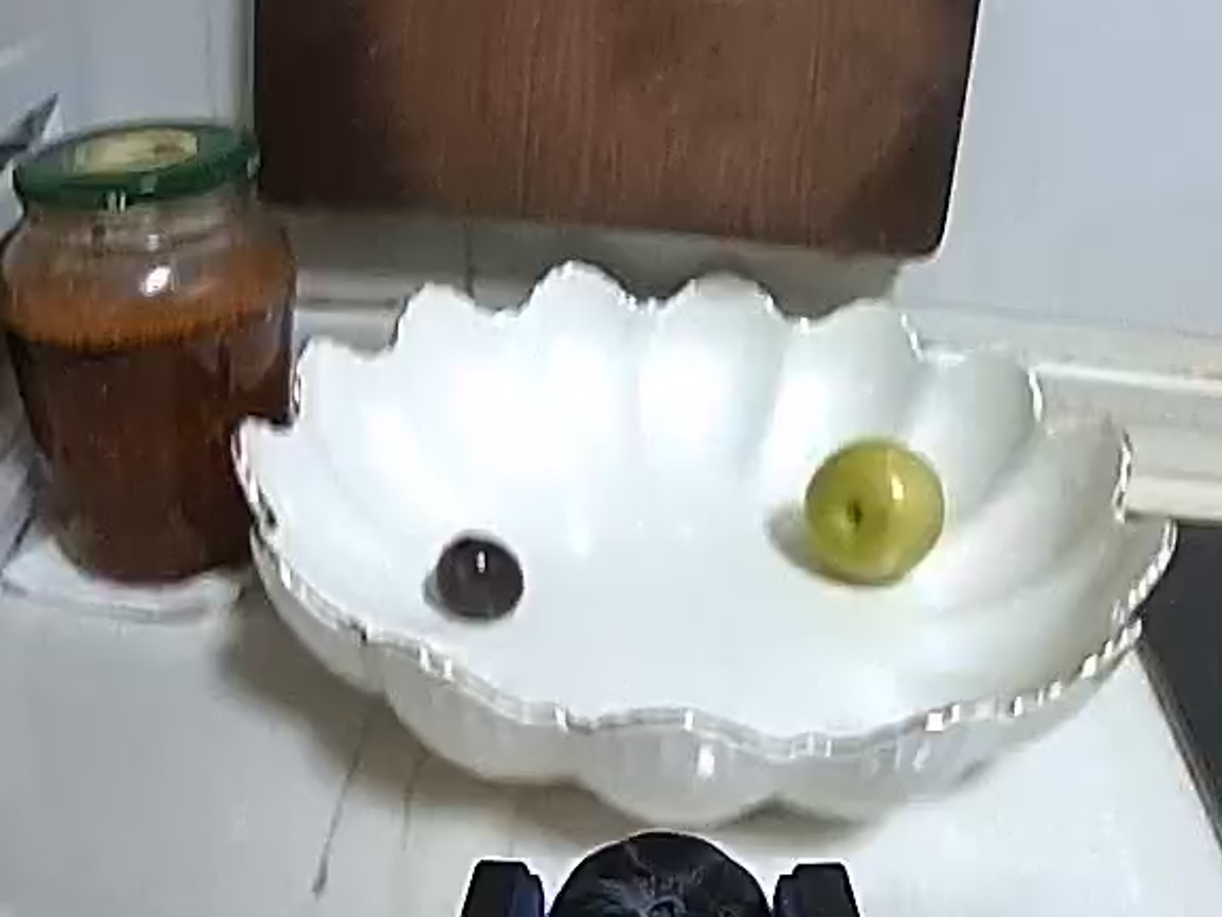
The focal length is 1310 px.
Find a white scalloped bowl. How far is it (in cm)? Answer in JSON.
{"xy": [780, 763], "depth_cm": 29.2}
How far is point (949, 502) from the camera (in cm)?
47.2
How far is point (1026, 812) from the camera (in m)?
0.369
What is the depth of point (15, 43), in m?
0.473
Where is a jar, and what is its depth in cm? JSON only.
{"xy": [149, 350], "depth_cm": 37.7}
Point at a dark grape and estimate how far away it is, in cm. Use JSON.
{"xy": [477, 579], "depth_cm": 40.5}
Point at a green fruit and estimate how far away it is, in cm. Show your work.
Position in the image: (875, 509)
Edges: (827, 579), (914, 451)
Apparent span = √((914 − 827)² + (579 − 451)²) = 155 px
Actual span ≈ 5.2 cm
Distance = focal length × actual span / apparent span = 1310 × 5.2 / 155 = 43.9 cm
